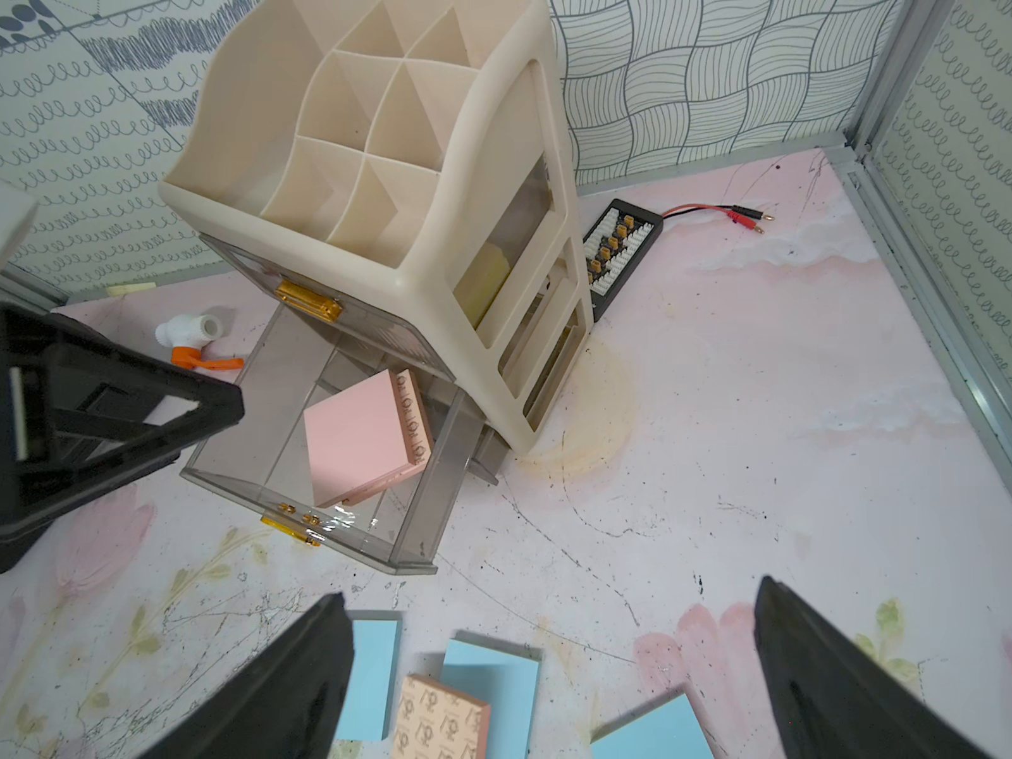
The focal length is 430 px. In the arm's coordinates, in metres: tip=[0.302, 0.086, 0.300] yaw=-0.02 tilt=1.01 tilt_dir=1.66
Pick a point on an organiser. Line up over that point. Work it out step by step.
Organiser: pixel (372, 175)
Where the gripper would land: (610, 634)
Error right in the picture ~ -0.099 m
Error up in the picture ~ 0.190 m
Picture right, in the arm's axes = (cos(yaw), sin(yaw)) = (cos(-0.02), sin(-0.02)) = (1.000, -0.020)
Picture up, in the arm's axes = (-sin(yaw), cos(yaw)) = (0.020, 1.000)
Move = error right * picture right + error up * picture up = -0.099 * (1.000, -0.020) + 0.190 * (0.020, 1.000) = (-0.095, 0.192) m
New position = tip + move = (0.302, 0.086) + (-0.095, 0.192) = (0.207, 0.278) m
Distance to move = sqrt((-0.095)**2 + 0.192**2) = 0.214 m
Already lined up (within 0.02 m)? 0.214 >= 0.02, so no
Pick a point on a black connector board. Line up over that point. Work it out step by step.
Black connector board: pixel (625, 230)
Where the gripper would land: (610, 634)
Error right in the picture ~ 0.043 m
Error up in the picture ~ 0.373 m
Picture right, in the arm's axes = (cos(yaw), sin(yaw)) = (cos(-0.02), sin(-0.02)) = (1.000, -0.020)
Picture up, in the arm's axes = (-sin(yaw), cos(yaw)) = (0.020, 1.000)
Move = error right * picture right + error up * picture up = 0.043 * (1.000, -0.020) + 0.373 * (0.020, 1.000) = (0.050, 0.372) m
New position = tip + move = (0.302, 0.086) + (0.050, 0.372) = (0.352, 0.458) m
Distance to move = sqrt(0.050**2 + 0.372**2) = 0.375 m
Already lined up (within 0.02 m)? 0.375 >= 0.02, so no
